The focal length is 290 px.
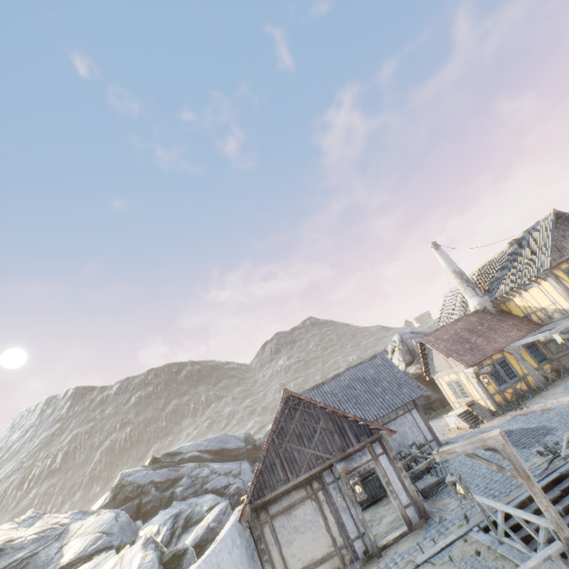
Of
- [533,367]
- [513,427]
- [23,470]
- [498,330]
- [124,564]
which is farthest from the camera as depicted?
[23,470]

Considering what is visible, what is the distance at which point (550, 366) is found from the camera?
17847 millimetres

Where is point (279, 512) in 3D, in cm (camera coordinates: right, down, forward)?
(-17, 810, 1009)

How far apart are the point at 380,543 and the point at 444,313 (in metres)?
23.4

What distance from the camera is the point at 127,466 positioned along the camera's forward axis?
73.6 meters

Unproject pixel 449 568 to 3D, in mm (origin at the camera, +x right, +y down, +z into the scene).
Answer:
(4358, 7542, 7540)

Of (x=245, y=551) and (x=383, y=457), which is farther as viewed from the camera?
(x=383, y=457)

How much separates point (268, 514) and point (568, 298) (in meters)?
20.0

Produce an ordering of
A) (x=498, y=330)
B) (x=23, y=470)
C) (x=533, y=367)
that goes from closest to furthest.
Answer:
1. (x=533, y=367)
2. (x=498, y=330)
3. (x=23, y=470)

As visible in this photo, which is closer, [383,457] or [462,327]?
[383,457]

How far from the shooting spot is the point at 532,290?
61.3 ft

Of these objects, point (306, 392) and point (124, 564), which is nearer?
point (124, 564)

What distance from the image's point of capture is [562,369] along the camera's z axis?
17706 mm

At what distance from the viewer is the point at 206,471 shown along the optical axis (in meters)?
24.6

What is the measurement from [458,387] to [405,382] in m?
5.19

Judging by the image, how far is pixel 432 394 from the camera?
80.6 feet

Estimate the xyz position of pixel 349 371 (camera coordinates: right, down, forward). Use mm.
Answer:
(4268, 5788, 18830)

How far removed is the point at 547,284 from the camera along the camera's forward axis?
1772cm

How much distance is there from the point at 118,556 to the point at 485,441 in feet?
46.9

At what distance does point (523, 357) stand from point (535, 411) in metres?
4.44

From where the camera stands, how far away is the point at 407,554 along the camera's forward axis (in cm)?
890

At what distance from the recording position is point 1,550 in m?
15.0

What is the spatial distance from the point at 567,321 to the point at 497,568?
15.1 m
